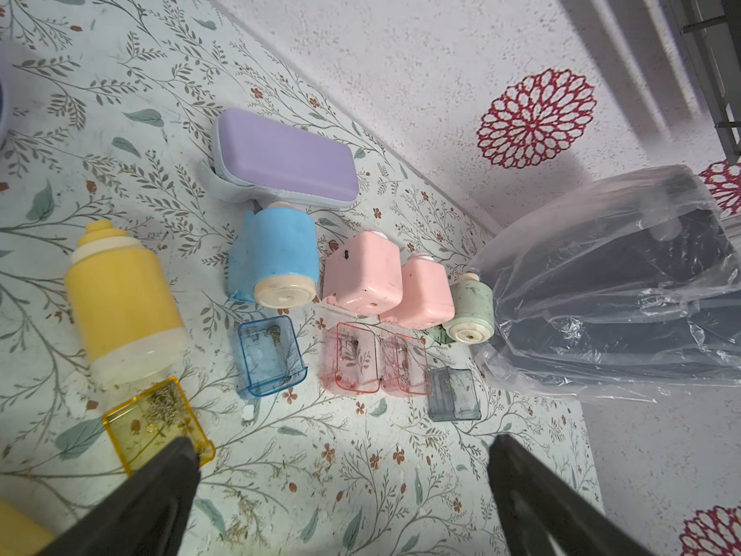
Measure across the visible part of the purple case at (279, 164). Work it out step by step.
Real span ≈ 15.5 cm
Edges: (212, 151), (357, 179)
Apparent span = sqrt((357 - 212)^2 + (179 - 151)^2) = 148 px
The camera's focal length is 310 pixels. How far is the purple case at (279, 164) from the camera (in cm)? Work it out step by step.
Distance from the camera = focal length * real span / apparent span = 310 * 15.5 / 148 = 32.5 cm
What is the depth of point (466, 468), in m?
0.378
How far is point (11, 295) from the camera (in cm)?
19.5
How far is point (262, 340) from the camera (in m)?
0.278
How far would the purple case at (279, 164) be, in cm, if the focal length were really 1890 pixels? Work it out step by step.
Distance from the camera = focal length * real span / apparent span = 1890 * 15.5 / 148 = 197.9 cm
